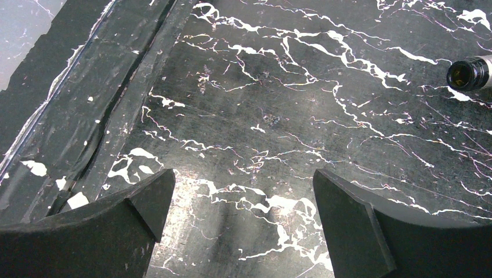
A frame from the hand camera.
Moving straight along its axis, the tool tip reaches the level of the dark bottle after 93 millimetres.
Seen from the wrist camera, the dark bottle is offset from the fingertips by 187 millimetres right.
